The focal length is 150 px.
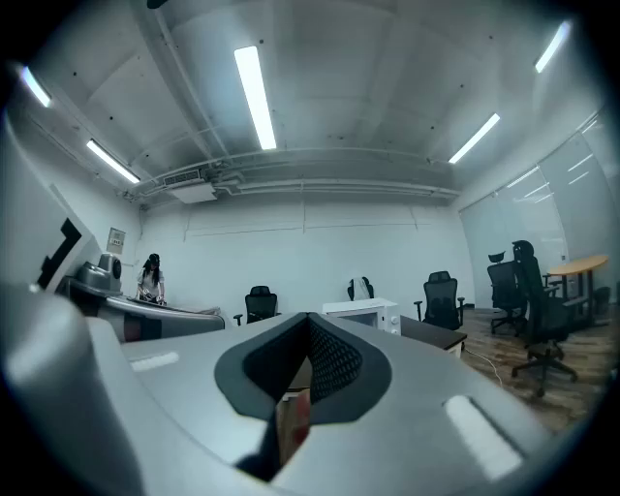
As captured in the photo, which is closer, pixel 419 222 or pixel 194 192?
pixel 194 192

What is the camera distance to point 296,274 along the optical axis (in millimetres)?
2532

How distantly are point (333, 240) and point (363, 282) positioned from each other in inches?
36.51

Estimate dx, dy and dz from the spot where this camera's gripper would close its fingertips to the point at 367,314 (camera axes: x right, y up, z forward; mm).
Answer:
(378, -407, 755)

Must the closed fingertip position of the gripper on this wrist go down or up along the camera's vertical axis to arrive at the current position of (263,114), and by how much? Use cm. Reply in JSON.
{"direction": "up", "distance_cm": 142.2}

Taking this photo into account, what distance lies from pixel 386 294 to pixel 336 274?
1.015 meters

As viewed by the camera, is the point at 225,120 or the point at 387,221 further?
the point at 387,221

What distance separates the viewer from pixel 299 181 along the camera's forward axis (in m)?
2.322

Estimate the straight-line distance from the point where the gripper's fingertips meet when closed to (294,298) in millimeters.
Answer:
2492

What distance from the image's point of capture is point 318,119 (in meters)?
2.097

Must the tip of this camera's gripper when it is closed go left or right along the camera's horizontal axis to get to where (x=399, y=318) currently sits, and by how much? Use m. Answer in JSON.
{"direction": "right", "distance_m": 0.508}

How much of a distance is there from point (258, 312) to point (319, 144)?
3.303 m

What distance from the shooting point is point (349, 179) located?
2376 mm

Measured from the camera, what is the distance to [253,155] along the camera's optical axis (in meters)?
2.519

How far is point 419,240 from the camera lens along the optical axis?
2.752 m

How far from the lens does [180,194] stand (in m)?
2.305

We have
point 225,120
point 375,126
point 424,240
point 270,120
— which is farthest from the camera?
point 424,240

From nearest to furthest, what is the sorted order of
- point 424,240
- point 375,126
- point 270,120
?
point 270,120
point 375,126
point 424,240

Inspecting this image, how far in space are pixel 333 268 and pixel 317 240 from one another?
23.48 inches

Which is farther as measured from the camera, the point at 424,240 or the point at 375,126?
the point at 424,240

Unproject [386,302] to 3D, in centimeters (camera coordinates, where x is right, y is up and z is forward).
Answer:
(46.5, -36.5, 80.8)

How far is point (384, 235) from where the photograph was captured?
2.764m

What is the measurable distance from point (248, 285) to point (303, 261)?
1.087 metres

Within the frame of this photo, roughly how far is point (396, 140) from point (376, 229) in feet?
6.560

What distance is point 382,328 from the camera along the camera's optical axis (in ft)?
2.386

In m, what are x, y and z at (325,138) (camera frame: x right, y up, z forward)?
(0.305, 2.054, 2.497)

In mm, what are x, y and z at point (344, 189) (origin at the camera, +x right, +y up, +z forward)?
(626, 994, 2575)
